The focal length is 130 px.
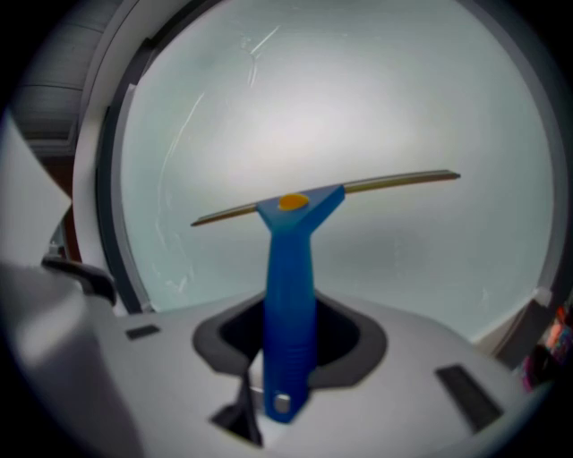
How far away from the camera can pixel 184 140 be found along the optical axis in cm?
18.5

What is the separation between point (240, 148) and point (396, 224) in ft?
0.683

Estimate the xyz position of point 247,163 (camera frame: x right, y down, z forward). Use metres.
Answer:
(-0.053, -0.079, 0.158)

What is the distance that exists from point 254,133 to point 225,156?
5.3cm

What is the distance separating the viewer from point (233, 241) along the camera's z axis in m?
0.186

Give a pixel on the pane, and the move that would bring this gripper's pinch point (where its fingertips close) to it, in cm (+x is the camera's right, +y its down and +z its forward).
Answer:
(359, 107), offset (8.4, -18.3, 0.3)

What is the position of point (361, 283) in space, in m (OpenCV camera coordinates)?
(0.087, 0.070, 0.145)

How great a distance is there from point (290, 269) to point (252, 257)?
0.370ft

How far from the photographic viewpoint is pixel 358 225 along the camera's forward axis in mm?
135

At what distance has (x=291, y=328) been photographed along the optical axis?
6.8cm

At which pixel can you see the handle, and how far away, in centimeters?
[292, 277], 8.0 centimeters

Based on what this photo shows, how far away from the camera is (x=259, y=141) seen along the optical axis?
0.487ft

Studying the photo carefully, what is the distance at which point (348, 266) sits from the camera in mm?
146

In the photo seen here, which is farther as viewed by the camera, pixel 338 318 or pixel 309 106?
pixel 309 106

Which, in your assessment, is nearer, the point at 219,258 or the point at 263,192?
the point at 263,192

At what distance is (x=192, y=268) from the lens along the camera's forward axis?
23.4 cm

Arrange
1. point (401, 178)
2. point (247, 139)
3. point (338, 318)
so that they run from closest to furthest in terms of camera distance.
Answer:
point (338, 318), point (401, 178), point (247, 139)

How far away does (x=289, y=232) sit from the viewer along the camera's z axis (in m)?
0.090

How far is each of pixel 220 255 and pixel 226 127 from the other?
0.638 feet
